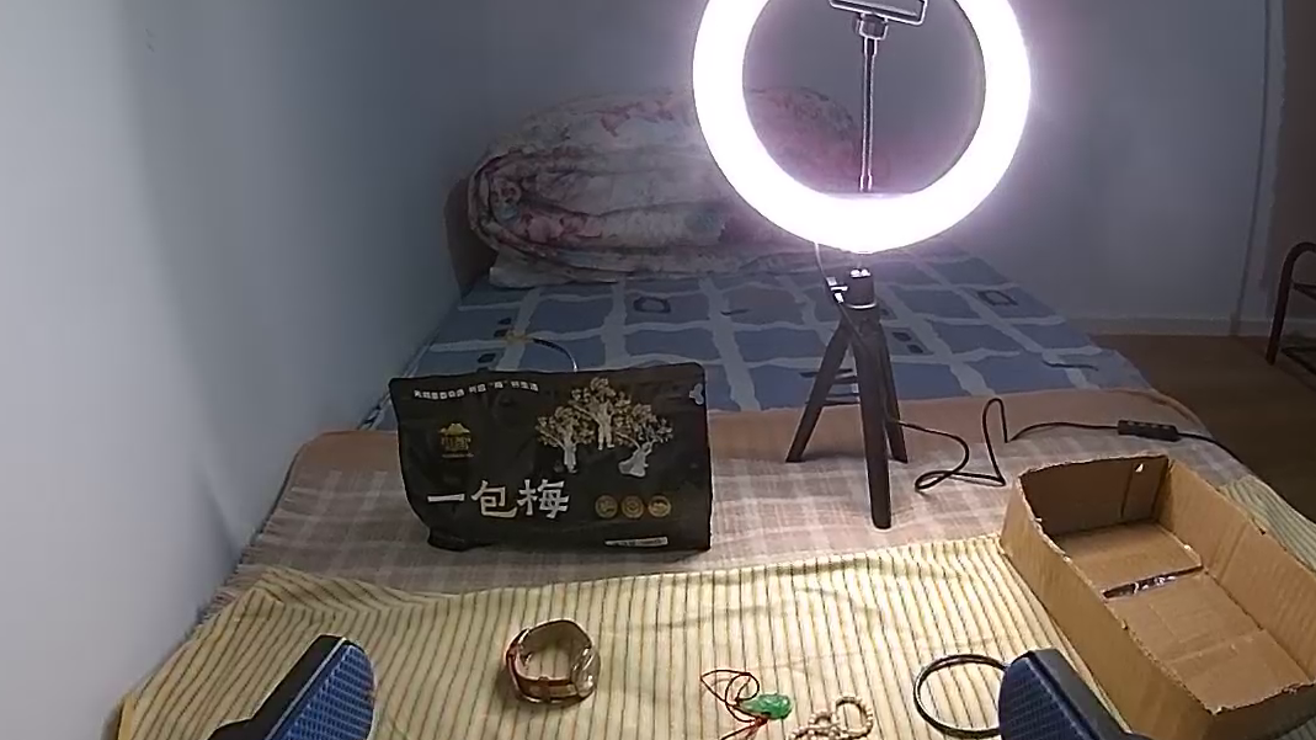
In the frame, the black snack bag at 507,458 relative to the cardboard box at 1199,624 is on the left.
The cardboard box at 1199,624 reaches the tripod at 857,335 after moving, by the camera's directions, 227 mm to the left, 215 mm up and 160 mm forward.
Toward the cardboard box at 1199,624, the black snack bag at 507,458 must move in the image in this vertical direction: down.
